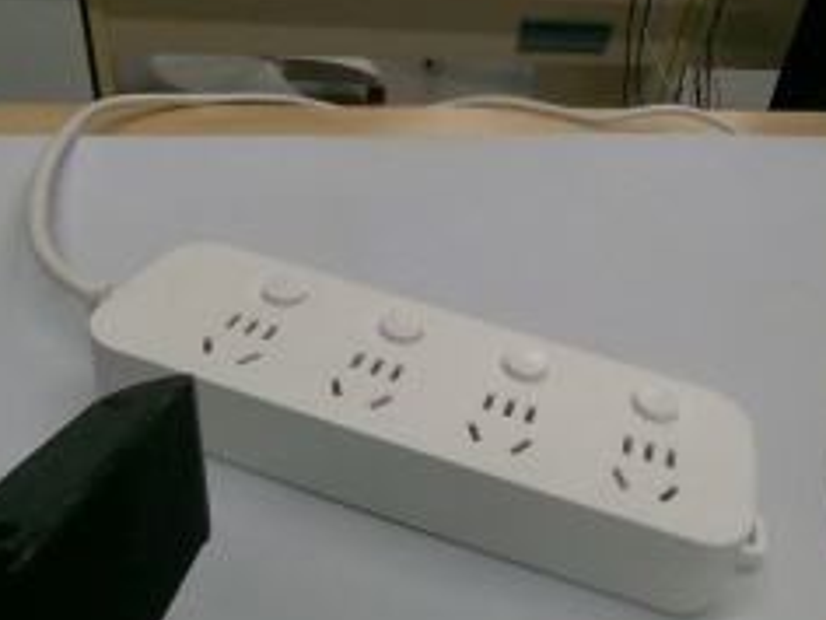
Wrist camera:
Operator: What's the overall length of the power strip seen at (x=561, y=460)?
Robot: 20.0 centimeters
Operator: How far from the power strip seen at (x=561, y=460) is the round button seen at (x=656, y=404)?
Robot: 4.2 centimeters
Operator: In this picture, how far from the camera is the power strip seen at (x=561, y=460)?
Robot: 21.1 centimeters
